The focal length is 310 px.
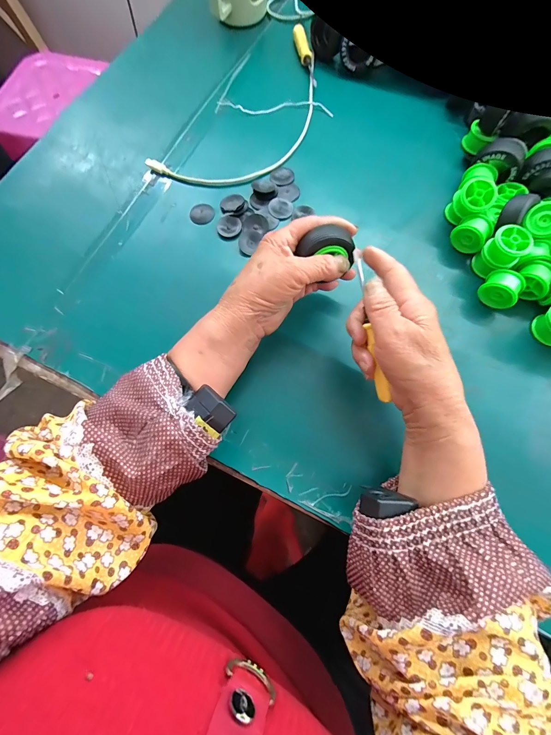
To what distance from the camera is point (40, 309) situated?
0.315 metres

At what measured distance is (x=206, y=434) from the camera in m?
0.208

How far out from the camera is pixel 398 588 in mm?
191

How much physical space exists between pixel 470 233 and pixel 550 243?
7.2cm

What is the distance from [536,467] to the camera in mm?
280

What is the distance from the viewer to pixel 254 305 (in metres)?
0.244

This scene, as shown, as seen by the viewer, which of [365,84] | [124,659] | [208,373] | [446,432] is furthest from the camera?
[365,84]

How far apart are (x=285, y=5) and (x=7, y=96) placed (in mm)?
660

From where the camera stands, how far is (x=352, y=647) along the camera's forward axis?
8.91 inches

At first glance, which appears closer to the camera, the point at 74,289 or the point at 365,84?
the point at 74,289

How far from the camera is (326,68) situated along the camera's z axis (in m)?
0.430

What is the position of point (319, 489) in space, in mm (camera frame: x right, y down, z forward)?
(37, 104, 268)

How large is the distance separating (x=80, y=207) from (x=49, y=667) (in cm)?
39.9

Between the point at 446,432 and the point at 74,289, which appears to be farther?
the point at 74,289

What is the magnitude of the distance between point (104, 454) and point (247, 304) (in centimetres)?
14.4

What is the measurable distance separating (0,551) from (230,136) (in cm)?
46.8

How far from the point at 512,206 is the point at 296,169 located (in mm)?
232

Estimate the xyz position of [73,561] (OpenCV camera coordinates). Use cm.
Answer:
(-12.4, 11.9, 19.3)

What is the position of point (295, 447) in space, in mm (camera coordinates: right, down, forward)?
(18, 72, 282)

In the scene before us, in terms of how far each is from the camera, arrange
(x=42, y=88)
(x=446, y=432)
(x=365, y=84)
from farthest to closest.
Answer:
(x=42, y=88) → (x=365, y=84) → (x=446, y=432)

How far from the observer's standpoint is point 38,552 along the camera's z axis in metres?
0.178

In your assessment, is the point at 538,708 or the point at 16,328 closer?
the point at 538,708

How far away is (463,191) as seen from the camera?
31.6cm
